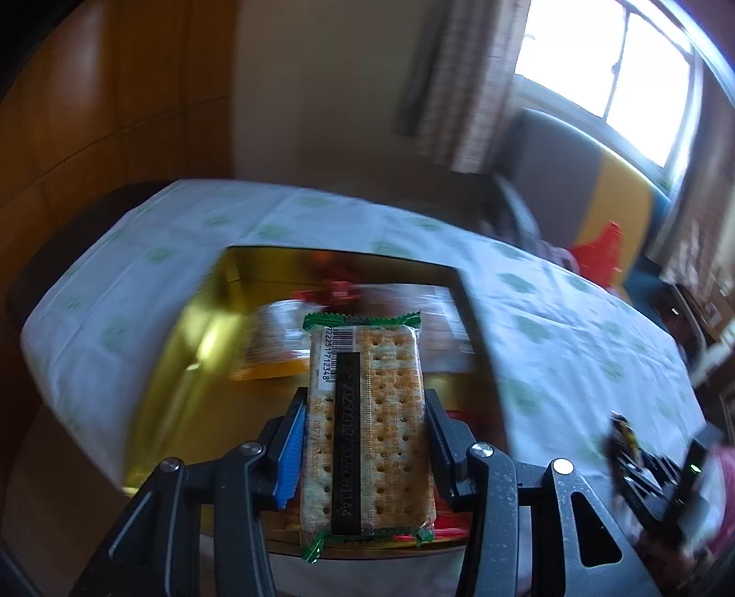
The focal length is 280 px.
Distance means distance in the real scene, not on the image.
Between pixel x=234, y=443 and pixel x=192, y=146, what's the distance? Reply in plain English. About 149.2 cm, straight-line.
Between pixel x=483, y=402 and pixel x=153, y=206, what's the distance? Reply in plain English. About 68.7 cm, straight-line.
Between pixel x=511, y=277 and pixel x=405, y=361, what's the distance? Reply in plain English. About 38.4 cm, straight-line.
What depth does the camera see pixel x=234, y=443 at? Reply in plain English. Somewhere near 19.9 cm.
